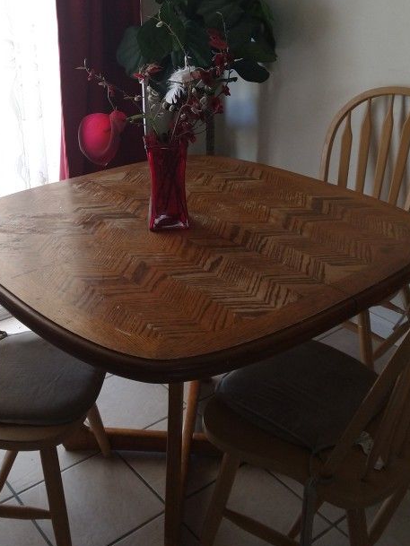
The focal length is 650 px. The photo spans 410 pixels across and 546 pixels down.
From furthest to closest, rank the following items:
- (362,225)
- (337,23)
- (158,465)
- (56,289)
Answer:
(337,23) → (158,465) → (362,225) → (56,289)

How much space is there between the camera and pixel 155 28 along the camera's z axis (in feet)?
7.59

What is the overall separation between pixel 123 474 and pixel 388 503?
78cm

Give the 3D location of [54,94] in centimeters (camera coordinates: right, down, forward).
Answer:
(-61, -73, 255)

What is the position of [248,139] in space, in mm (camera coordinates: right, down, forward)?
(195, -607, 2894)

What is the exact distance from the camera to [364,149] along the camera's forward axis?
2.22m

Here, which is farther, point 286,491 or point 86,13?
point 86,13

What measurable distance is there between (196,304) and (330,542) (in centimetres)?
84

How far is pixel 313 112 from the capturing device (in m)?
2.55

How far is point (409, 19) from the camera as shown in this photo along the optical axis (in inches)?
82.8

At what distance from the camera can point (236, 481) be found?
6.19ft

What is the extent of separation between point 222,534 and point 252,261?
764 millimetres

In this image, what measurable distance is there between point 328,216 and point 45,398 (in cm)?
82

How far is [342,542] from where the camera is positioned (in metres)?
1.71

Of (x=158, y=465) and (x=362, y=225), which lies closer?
(x=362, y=225)

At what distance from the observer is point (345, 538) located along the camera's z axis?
173cm

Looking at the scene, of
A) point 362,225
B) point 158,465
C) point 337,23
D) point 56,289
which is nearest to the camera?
point 56,289

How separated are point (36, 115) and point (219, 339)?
163 centimetres

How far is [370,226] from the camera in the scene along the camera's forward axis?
159 cm

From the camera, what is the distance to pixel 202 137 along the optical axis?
3051 millimetres

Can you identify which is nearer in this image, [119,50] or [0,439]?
[0,439]

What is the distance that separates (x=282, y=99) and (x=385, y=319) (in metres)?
0.98

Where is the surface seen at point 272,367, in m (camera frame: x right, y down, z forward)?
(0.16, 0.22, 1.54)
